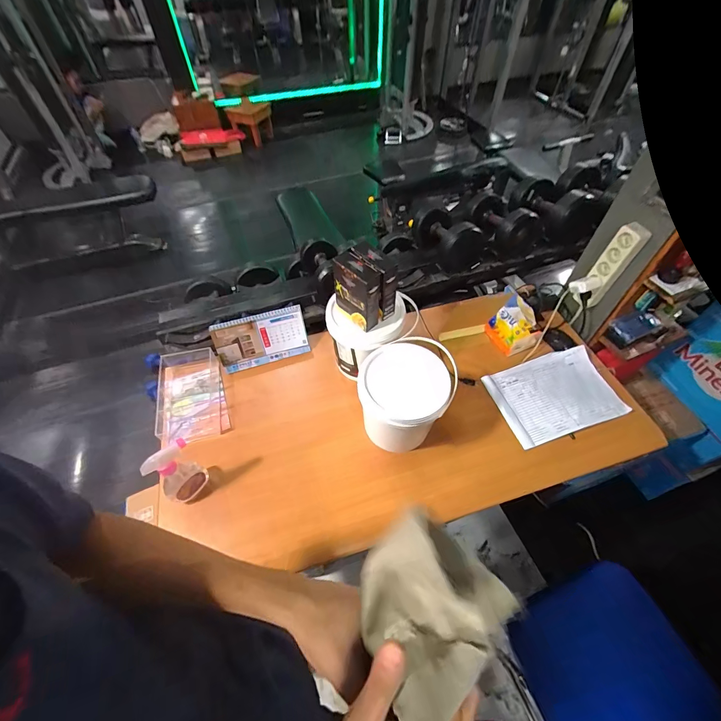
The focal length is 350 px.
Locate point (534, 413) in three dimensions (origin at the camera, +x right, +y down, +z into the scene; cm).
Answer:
(46.0, 14.2, 91.8)

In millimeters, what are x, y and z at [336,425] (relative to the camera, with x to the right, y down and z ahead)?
(-62, 168, 897)

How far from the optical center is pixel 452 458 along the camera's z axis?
85.2 centimetres

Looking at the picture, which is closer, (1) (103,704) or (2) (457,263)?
(1) (103,704)

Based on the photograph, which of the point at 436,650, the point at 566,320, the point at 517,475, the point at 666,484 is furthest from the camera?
the point at 666,484

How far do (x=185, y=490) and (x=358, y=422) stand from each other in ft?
1.42

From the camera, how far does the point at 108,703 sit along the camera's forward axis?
0.23 meters

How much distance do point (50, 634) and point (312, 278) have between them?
1064 millimetres

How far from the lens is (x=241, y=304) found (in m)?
1.12

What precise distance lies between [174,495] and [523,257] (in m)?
1.36

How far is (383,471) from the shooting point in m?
0.83

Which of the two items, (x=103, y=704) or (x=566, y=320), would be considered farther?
(x=566, y=320)

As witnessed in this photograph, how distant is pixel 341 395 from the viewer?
0.96m

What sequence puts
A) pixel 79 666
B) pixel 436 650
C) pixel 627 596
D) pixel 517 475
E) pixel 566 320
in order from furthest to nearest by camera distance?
pixel 566 320
pixel 627 596
pixel 517 475
pixel 436 650
pixel 79 666

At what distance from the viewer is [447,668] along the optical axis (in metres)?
0.27

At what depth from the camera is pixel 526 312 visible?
105.1cm

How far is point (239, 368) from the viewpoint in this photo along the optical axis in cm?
102.1

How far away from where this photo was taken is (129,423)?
193.5 cm

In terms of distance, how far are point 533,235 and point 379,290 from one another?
809 millimetres

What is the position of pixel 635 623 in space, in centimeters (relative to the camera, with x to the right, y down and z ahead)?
(70.1, 66.8, 88.1)

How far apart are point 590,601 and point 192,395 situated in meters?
1.21

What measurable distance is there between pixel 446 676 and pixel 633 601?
98.3 centimetres
